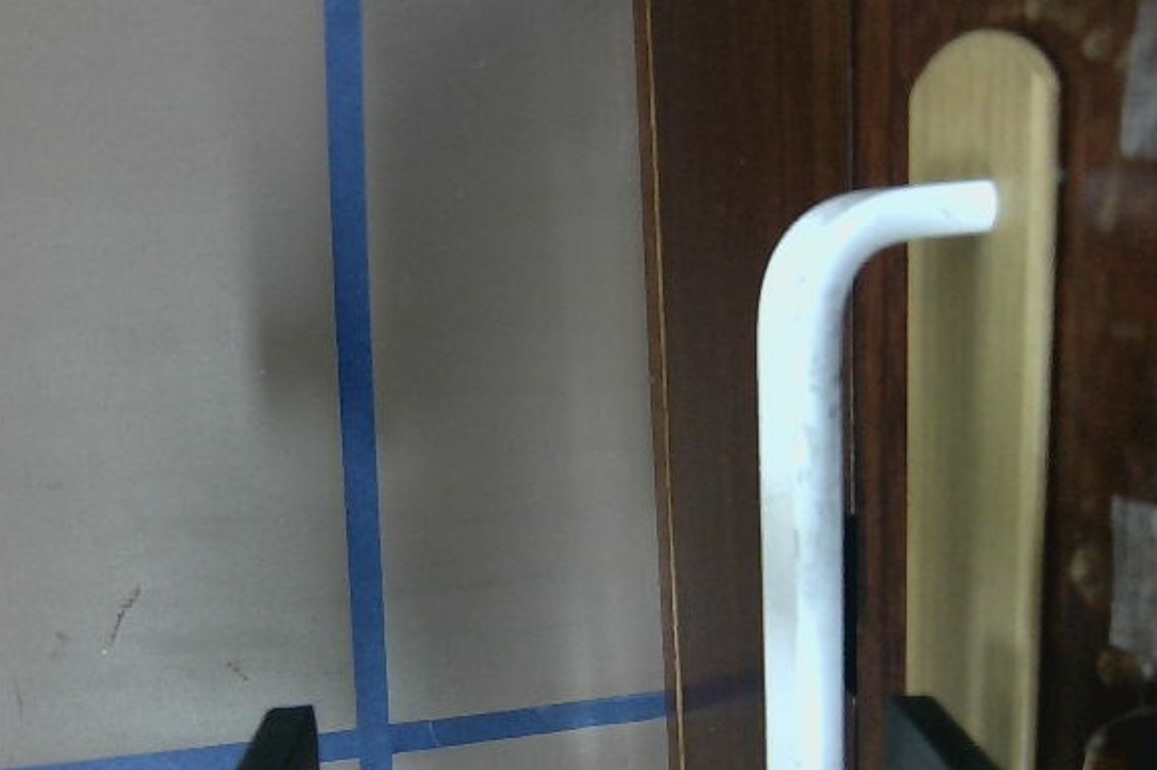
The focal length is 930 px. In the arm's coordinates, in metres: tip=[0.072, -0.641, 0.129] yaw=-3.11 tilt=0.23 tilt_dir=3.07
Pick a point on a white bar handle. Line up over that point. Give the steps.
White bar handle: at (807, 545)
Spot straight below the gripper: (467, 517)
Gap right in the image ~ 0.025 m
Gap up in the image ~ 0.037 m (as if seen from straight overhead; perspective puts the point's pixel below the landing spot)
Image right, in the arm's axes = (cos(yaw), sin(yaw)) = (cos(-3.11), sin(-3.11)) = (-1.000, -0.032)
Image up, in the arm's axes = (-sin(yaw), cos(yaw)) = (0.032, -1.000)
Move = gap right * image right + gap up * image up = 0.025 * (-1.000, -0.032) + 0.037 * (0.032, -1.000) = (-0.024, -0.038) m
New position = tip + move = (0.072, -0.641) + (-0.024, -0.038) = (0.048, -0.679) m
Distance to move = sqrt((-0.024)**2 + (-0.038)**2) = 0.045 m
Lined up already (within 0.02 m)? 0.045 >= 0.02, so no
